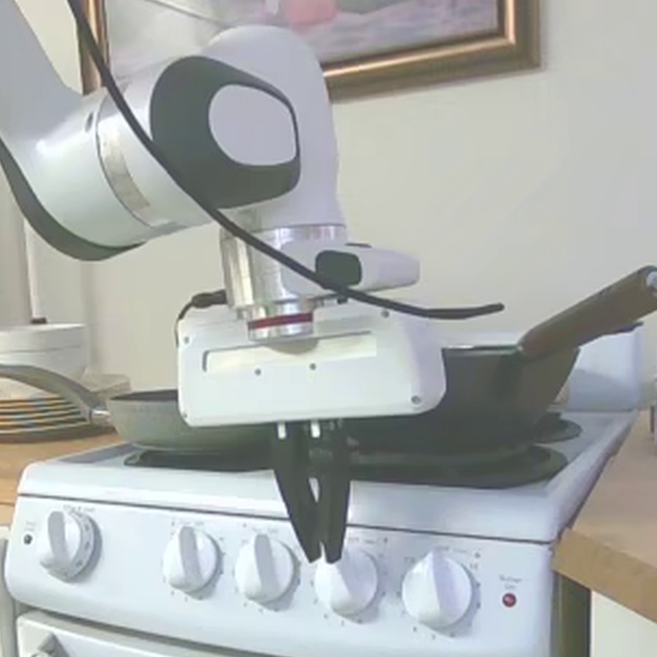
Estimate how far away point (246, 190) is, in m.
0.49
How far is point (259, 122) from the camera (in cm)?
49.4
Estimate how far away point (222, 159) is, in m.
0.47
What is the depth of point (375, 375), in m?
0.54
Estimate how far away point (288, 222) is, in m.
0.55
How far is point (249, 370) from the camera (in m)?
0.60
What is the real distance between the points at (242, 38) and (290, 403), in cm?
23.3
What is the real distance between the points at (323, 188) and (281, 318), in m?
0.09
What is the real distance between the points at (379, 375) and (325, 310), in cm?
5.3
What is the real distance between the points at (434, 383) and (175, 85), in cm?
22.9
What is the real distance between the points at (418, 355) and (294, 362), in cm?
9.1
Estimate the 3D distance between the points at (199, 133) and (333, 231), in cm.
12.6
